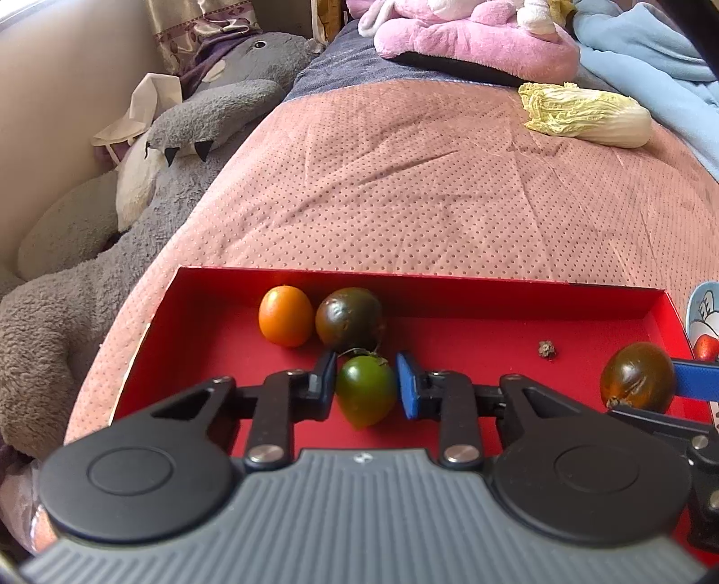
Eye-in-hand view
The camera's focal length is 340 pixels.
How far away does the red tray @ (494, 287) sit from the point where this was shot? (in meters) Number only.
Answer:
0.18
I want to know how far the orange tomato @ (285, 315) is from the point at (260, 168). (in meters) Number only.
Answer:
0.18
Which one's further back, the orange tomato @ (285, 315) or the green tomato @ (365, 391)?
Answer:
orange tomato
I want the depth gap: how far behind the point at (243, 522) is the napa cabbage @ (584, 114)? (in meters) Number only.
Answer:
0.28
Now determine: the point at (198, 114) or the point at (157, 398), which is farther from the camera?
Answer:
point at (198, 114)
What distance is the small stem scrap @ (546, 349) from the camera at? (in meters) Number only.
Answer:
0.17
